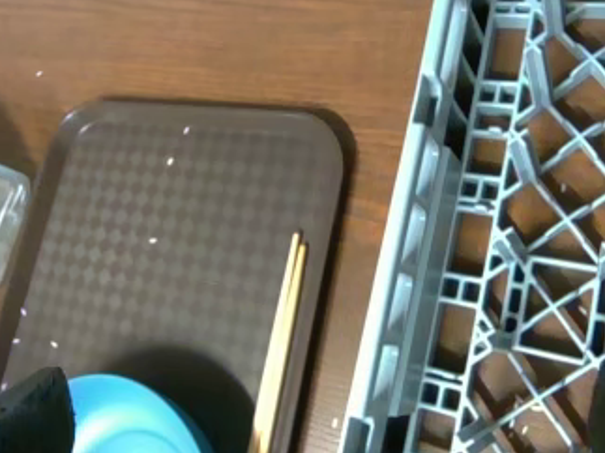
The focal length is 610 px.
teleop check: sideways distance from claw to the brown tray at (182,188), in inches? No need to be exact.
It comes to 5 in left.

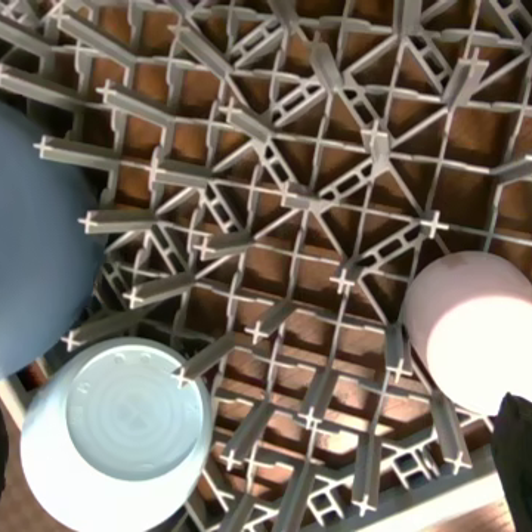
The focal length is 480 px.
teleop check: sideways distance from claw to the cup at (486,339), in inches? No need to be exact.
It comes to 4 in right.

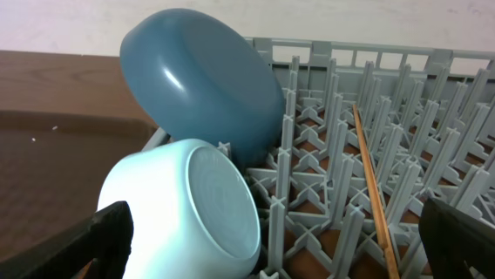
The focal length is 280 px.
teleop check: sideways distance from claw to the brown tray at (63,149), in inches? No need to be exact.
It comes to 11 in left.

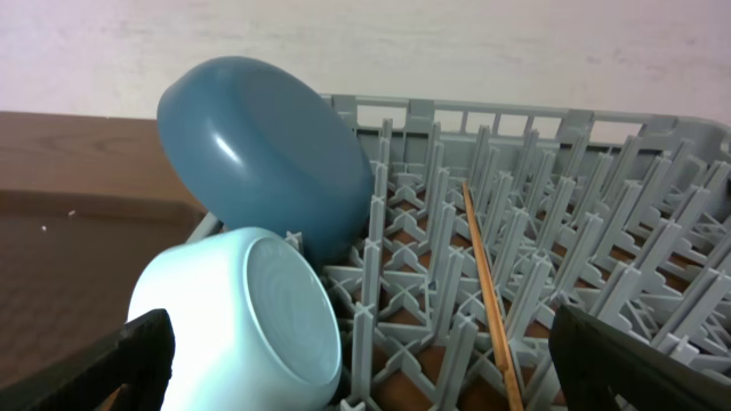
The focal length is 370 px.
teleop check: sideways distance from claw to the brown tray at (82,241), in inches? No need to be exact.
It comes to 11 in left.

